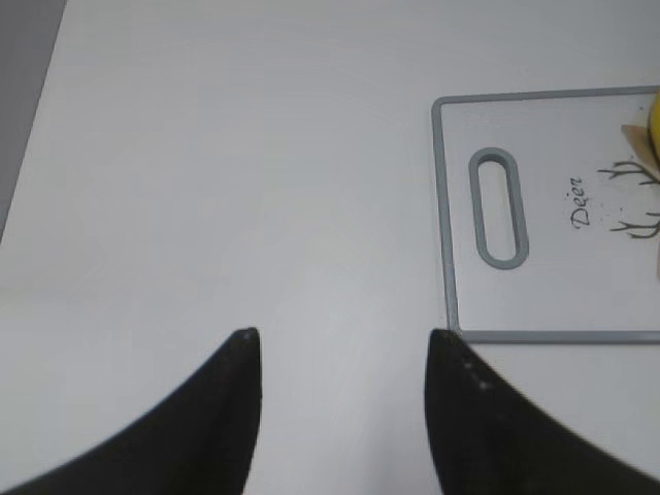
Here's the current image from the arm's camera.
### What distance is the board at (446, 228) from the camera at? No need to be exact. Tell me briefly.
The scene depth at the board at (446, 228) is 42 centimetres.

### How far away does the point at (573, 205) sit from the point where this was shot? No need to be exact. Use a full sentence.
The distance between the lens and the point at (573, 205) is 42 centimetres.

### Range to the point at (75, 407)? No need to be exact. Use a full sentence.
The distance from the camera to the point at (75, 407) is 40 centimetres.

